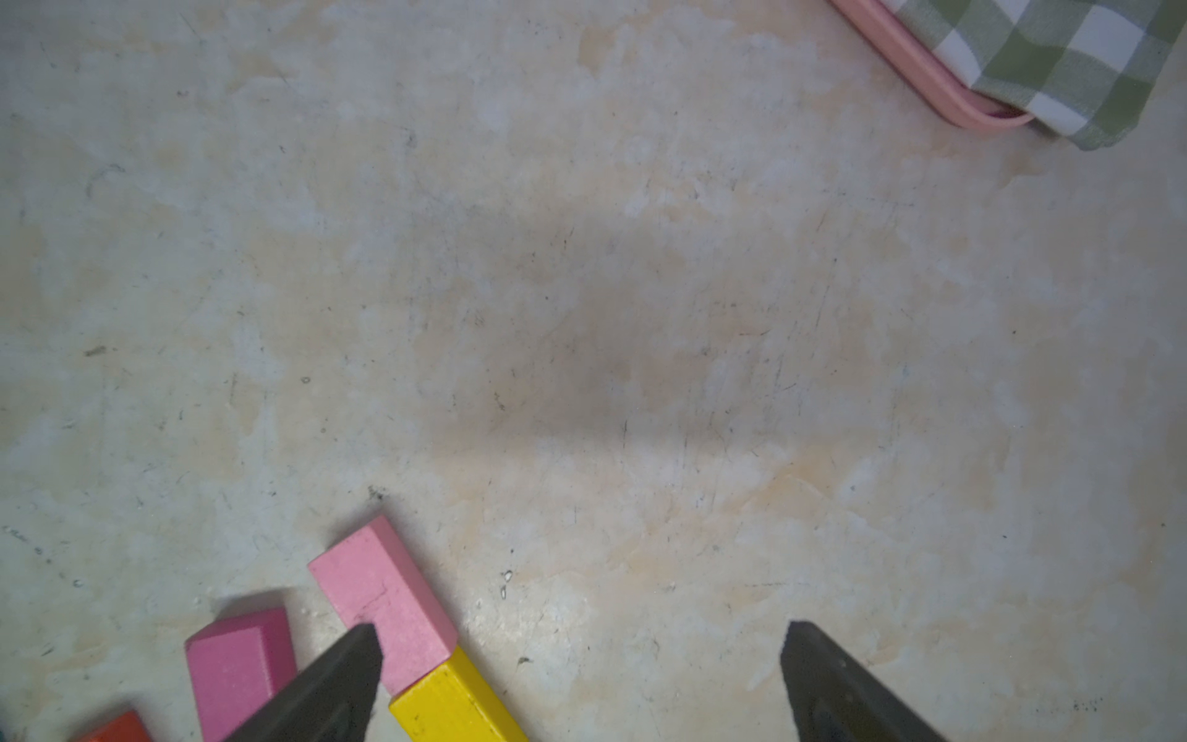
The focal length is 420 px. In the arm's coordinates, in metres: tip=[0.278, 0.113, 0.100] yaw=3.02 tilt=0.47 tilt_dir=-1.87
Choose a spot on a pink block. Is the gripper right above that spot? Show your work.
Pink block: pixel (373, 583)
Where the gripper would land: (571, 512)
Gap right in the picture ≈ -0.077 m
Gap up in the picture ≈ -0.021 m
Picture right, in the arm's axes = (cos(yaw), sin(yaw)) = (cos(3.02), sin(3.02)) = (-0.993, 0.121)
Picture up, in the arm's axes = (-sin(yaw), cos(yaw)) = (-0.121, -0.993)
Move = gap right · picture right + gap up · picture up = -0.077 · (-0.993, 0.121) + (-0.021) · (-0.121, -0.993) = (0.079, 0.012) m
Goal = tip + move = (0.278, 0.113) + (0.079, 0.012) = (0.357, 0.125) m
Length of the move = √(0.079² + 0.012²) = 0.080 m
Lined up (within 0.02 m)? 0.080 ≥ 0.02, so no
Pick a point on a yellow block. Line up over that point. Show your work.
Yellow block: pixel (451, 709)
Where the gripper would land: (571, 512)
Gap right in the picture ≈ -0.047 m
Gap up in the picture ≈ -0.068 m
Picture right, in the arm's axes = (cos(yaw), sin(yaw)) = (cos(3.02), sin(3.02)) = (-0.993, 0.121)
Picture up, in the arm's axes = (-sin(yaw), cos(yaw)) = (-0.121, -0.993)
Move = gap right · picture right + gap up · picture up = -0.047 · (-0.993, 0.121) + (-0.068) · (-0.121, -0.993) = (0.055, 0.062) m
Goal = tip + move = (0.278, 0.113) + (0.055, 0.062) = (0.333, 0.175) m
Length of the move = √(0.055² + 0.062²) = 0.083 m
Lined up before moving (within 0.02 m)? 0.083 ≥ 0.02, so no
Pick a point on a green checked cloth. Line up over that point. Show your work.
Green checked cloth: pixel (1069, 60)
Where the gripper would land: (571, 512)
Gap right in the picture ≈ 0.213 m
Gap up in the picture ≈ 0.185 m
Picture right, in the arm's axes = (cos(yaw), sin(yaw)) = (cos(3.02), sin(3.02)) = (-0.993, 0.121)
Picture up, in the arm's axes = (-sin(yaw), cos(yaw)) = (-0.121, -0.993)
Move = gap right · picture right + gap up · picture up = 0.213 · (-0.993, 0.121) + 0.185 · (-0.121, -0.993) = (-0.234, -0.158) m
Goal = tip + move = (0.278, 0.113) + (-0.234, -0.158) = (0.044, -0.045) m
Length of the move = √((-0.234)² + (-0.158)²) = 0.282 m
Lined up before moving (within 0.02 m)? 0.282 ≥ 0.02, so no
